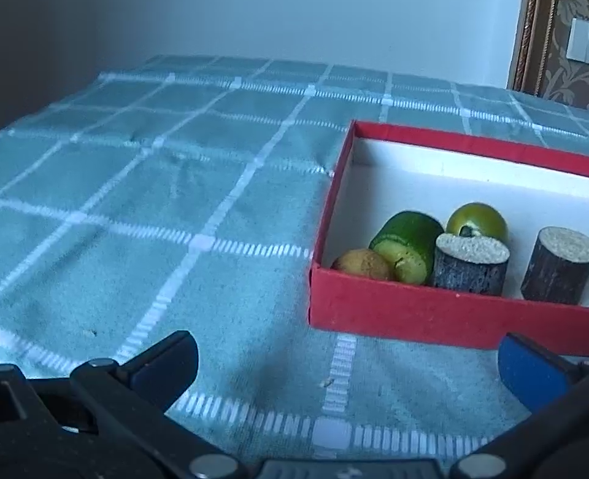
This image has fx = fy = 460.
If you stretched a string from the green round fruit near x=477, y=220 straight to the red box near x=485, y=326, how long would it be in cm?
6.8 cm

Is the camera more than 20 cm away from the checked cloth near x=117, y=215? (Y/N)
Y

Tell which is farther away: the red box near x=485, y=326 or the green round fruit near x=477, y=220.
The green round fruit

The surface at x=41, y=204 — depth in cm?
28.3 cm

Which is closer to where the photo was taken from, the surface at x=150, y=122 or the surface at x=521, y=322?
The surface at x=521, y=322

The surface at x=245, y=67 vs the surface at x=127, y=303: how much deeper into the scene is the first in cm?
41.2 cm

